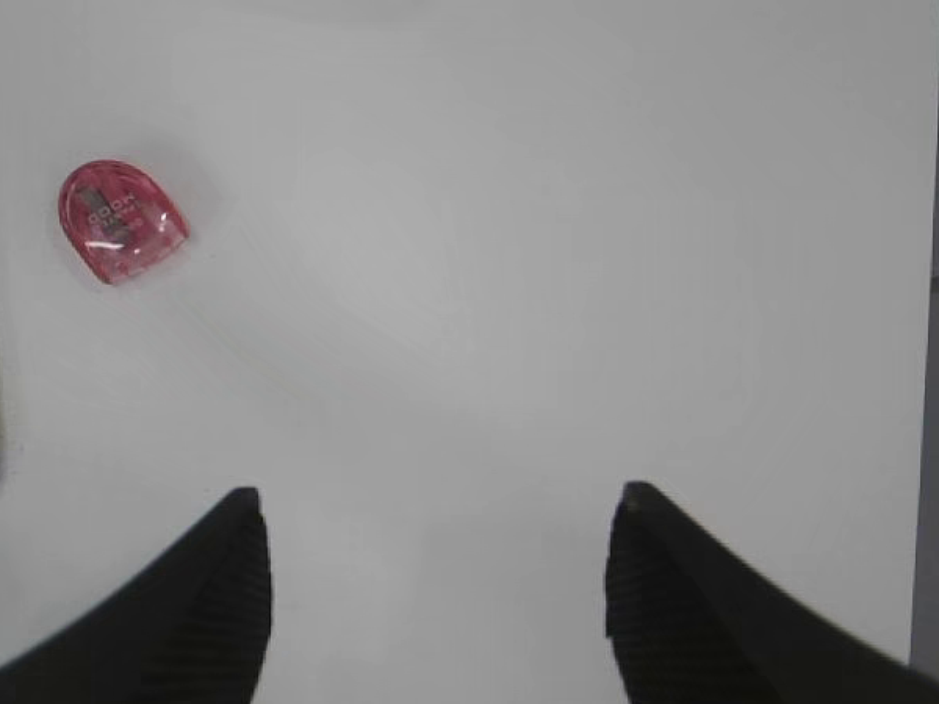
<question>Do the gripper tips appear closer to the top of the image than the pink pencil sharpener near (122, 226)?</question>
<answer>No.</answer>
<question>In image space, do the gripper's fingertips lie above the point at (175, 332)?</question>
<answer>No.</answer>
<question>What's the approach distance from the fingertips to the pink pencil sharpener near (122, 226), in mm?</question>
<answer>176mm ahead.</answer>
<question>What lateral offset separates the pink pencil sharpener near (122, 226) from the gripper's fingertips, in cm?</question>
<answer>Looks like 11.1cm left.</answer>
